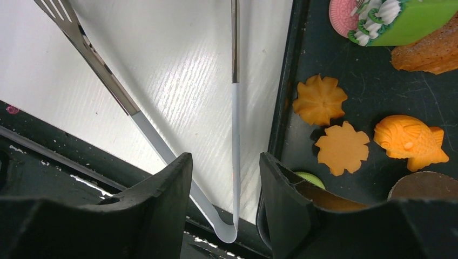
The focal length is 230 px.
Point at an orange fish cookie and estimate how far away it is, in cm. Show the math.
Position in the image: (411, 141)
Endpoints: (375, 129), (448, 159)
Apparent size = √((448 − 375)² + (159 − 129)²) = 79 px
Physical size ≈ 6.4 cm
Distance = focal length × physical size ÷ apparent size = 230 × 6.4 ÷ 79 = 18.6 cm
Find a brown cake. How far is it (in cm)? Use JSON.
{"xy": [430, 55], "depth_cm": 17.0}
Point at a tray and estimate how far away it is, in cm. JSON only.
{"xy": [386, 91], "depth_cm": 19.3}
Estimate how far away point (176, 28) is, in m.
0.199
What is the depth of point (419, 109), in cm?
19.3
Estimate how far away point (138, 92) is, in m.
0.215
